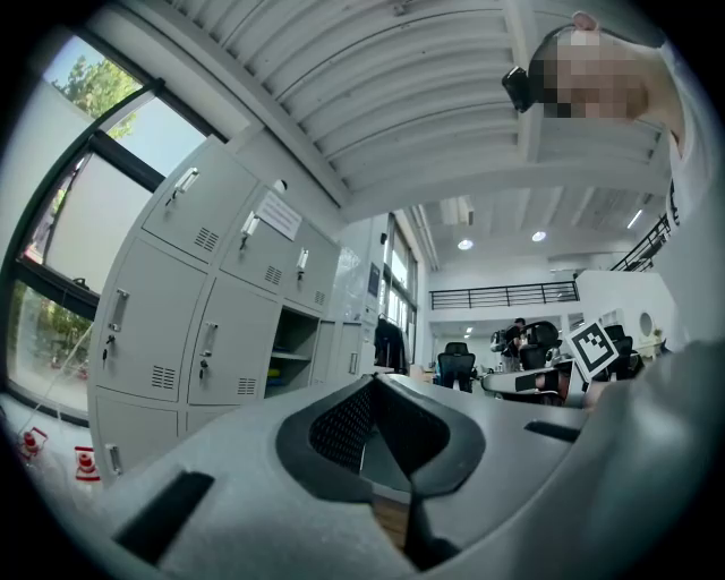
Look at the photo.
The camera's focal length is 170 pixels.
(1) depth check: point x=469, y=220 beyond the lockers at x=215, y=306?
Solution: yes
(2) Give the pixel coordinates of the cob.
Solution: not in the image
